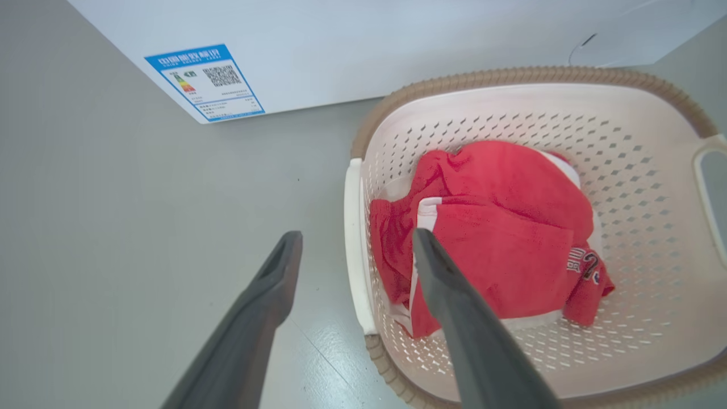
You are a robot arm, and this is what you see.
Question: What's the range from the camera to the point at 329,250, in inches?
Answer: 13.3 in

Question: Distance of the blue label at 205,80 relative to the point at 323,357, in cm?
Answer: 32.2 cm

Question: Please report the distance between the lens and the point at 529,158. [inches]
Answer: 10.5 in

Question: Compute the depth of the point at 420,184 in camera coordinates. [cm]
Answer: 27.3 cm

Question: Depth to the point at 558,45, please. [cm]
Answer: 28.3 cm

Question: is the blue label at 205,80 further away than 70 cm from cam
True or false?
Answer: false

